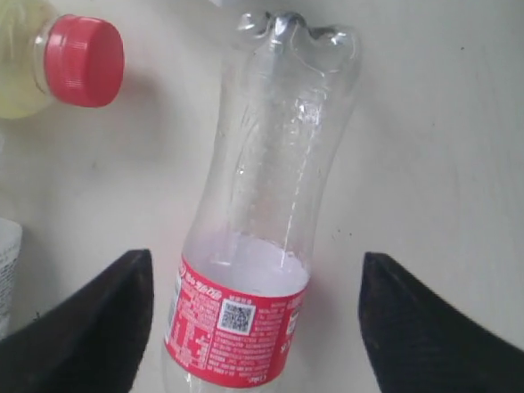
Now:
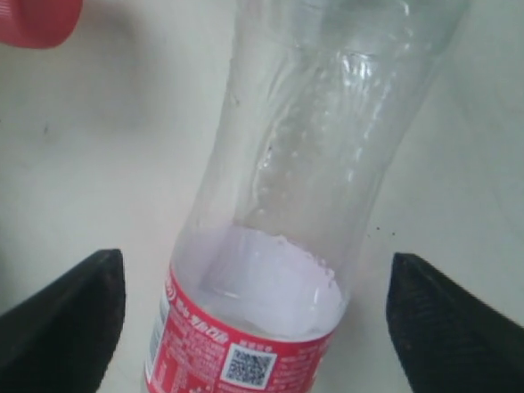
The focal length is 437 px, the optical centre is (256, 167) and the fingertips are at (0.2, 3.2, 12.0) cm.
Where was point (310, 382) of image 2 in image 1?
[285, 338]
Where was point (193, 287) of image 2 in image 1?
[198, 263]
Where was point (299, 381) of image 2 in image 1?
[275, 332]
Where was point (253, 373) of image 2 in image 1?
[240, 321]
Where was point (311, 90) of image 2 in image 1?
[268, 126]
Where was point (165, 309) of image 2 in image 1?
[178, 284]
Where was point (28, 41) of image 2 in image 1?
[89, 102]
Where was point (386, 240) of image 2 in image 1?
[346, 239]
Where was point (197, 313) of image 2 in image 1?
[200, 279]
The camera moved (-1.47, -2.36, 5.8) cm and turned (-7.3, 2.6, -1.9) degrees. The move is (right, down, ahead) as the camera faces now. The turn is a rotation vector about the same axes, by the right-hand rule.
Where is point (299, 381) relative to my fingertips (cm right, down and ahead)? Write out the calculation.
Same point in image 1: (275, 332)
Lens distortion: small
Without the rotation = (275, 332) rotated by (7.3, -2.6, 1.9) degrees = (250, 271)
Disparity in y = 271 - 381 = -110 px
Pixels from centre = 271 - 167 = 104 px
Depth = (focal length · move down - pixels from centre · move ahead) / disparity = (437 · (-2.36) - 104 · 5.8) / (-110) = (-1031.32 - 603.2) / (-110) = -1634.52 / (-110) = 14.9 cm
Right of the camera = (x - centre x) · depth / focal length = (299 - 256) · 14.9 / 437 = 1.5 cm
Down from the camera = (y - centre y) · depth / focal length = (381 - 167) · 14.9 / 437 = 7.3 cm
From the fingertips = (right, down, depth) - fingertips = (1.5, 7.3, 14.9) - (0.2, 3.2, 12.0) = (1.3, 4.1, 2.9) cm
If I closed now, would that point be between the fingertips? no
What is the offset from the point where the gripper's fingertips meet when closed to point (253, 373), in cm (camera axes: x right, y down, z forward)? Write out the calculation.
Same point in image 1: (240, 321)
Lens distortion: small
Without the rotation = (240, 321) rotated by (7.3, -2.6, 1.9) degrees = (217, 260)
Disparity in y = 260 - 373 = -113 px
Pixels from centre = 260 - 167 = 93 px
Depth = (focal length · move down - pixels from centre · move ahead) / disparity = (437 · (-2.36) - 93 · 5.8) / (-113) = (-1031.32 - 539.4) / (-113) = -1570.72 / (-113) = 13.9 cm
Right of the camera = (x - centre x) · depth / focal length = (253 - 256) · 13.9 / 437 = -0.1 cm
Down from the camera = (y - centre y) · depth / focal length = (373 - 167) · 13.9 / 437 = 6.6 cm
From the fingertips = (right, down, depth) - fingertips = (-0.1, 6.6, 13.9) - (0.2, 3.2, 12.0) = (-0.3, 3.4, 1.9) cm
If I closed now, would that point be between the fingertips? no
